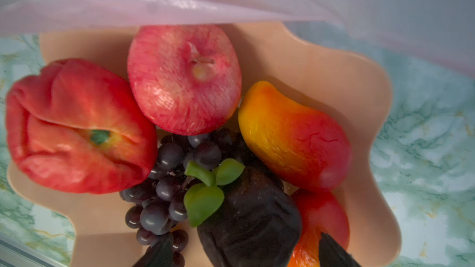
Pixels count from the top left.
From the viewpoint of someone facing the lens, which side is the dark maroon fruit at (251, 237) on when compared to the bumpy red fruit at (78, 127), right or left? Left.
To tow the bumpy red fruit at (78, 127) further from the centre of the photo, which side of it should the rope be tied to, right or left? Left.
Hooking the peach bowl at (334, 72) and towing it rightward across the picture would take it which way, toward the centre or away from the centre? Away from the centre.
